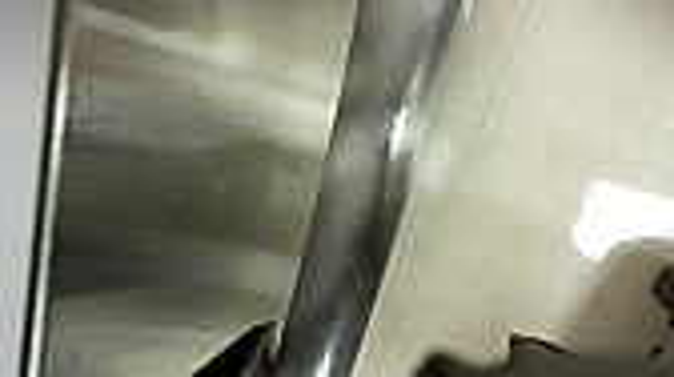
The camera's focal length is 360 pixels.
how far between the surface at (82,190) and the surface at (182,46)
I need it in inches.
3.5 inches
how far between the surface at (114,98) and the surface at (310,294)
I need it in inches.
5.1 inches
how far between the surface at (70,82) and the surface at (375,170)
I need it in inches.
5.6 inches
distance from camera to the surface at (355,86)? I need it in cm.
15.2 centimeters
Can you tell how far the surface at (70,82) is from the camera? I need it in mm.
163 millimeters
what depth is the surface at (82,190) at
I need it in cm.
18.3 centimeters
